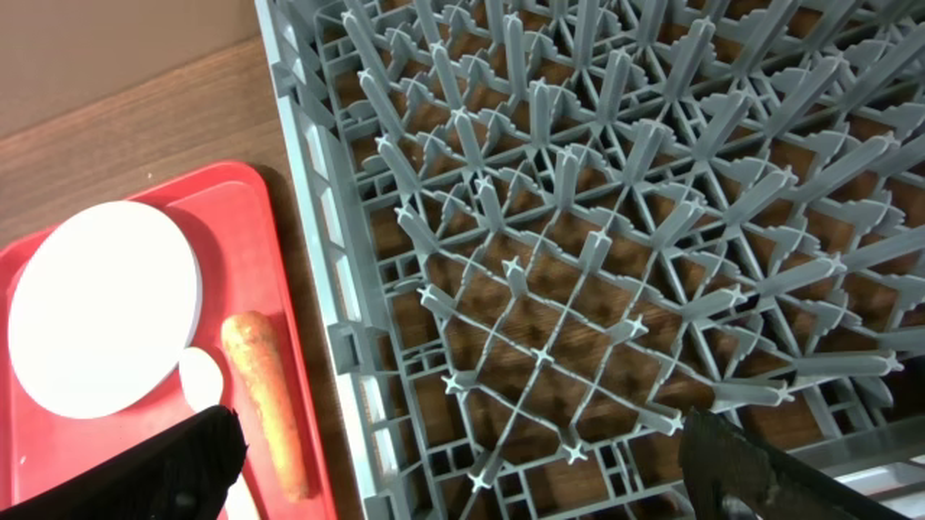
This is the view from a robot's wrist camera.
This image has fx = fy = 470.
the depth at the plate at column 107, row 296, in m? Digits only. 0.414
distance from fingertips to the red tray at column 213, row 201, in m? Digits only. 0.402
Tell me which way, left or right, the TCP should go for the carrot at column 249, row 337. left
I need the approach-axis distance from the fingertips to the carrot. I need it in m. Digits only. 0.219
Relative to where the hand is now, is the plate left or right? left
